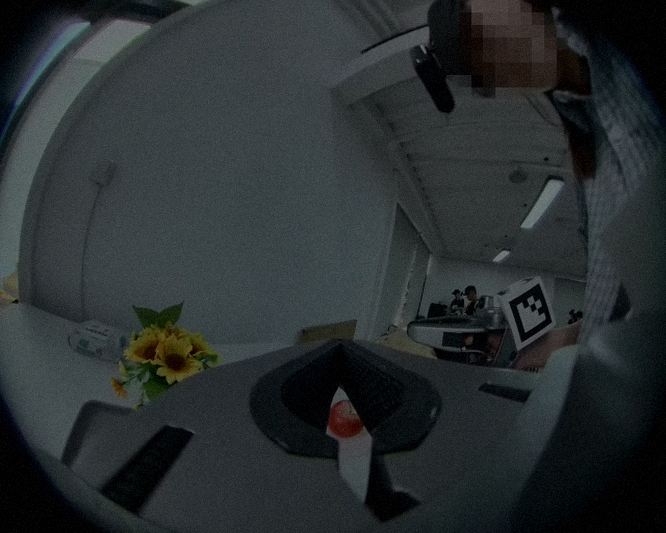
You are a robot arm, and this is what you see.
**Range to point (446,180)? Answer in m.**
approximately 1.76 m

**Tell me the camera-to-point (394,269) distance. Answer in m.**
approximately 2.33 m

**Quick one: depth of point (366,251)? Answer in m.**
approximately 1.36 m

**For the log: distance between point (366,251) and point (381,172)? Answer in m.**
approximately 0.84 m

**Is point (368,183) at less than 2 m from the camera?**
yep

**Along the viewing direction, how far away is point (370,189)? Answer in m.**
approximately 1.30 m

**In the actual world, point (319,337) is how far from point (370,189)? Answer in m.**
approximately 1.27 m

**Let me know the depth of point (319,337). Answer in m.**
approximately 1.00 m

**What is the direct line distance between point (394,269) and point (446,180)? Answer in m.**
approximately 1.51 m

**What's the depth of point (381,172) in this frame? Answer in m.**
approximately 1.42 m

